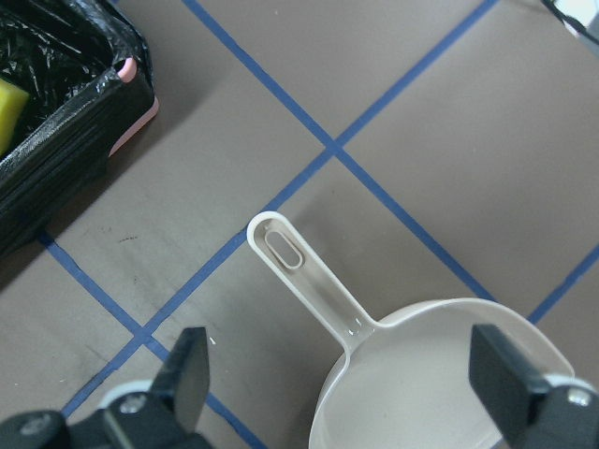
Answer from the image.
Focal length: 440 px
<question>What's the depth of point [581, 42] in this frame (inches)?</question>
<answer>16 inches</answer>
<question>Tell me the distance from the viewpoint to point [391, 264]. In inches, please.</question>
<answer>15 inches</answer>
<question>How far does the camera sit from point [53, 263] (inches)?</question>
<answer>15 inches</answer>
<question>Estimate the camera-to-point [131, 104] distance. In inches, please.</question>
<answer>13 inches</answer>
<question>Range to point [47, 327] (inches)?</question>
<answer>15 inches</answer>
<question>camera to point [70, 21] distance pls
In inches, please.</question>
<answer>14 inches</answer>
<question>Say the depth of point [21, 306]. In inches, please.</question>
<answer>15 inches</answer>
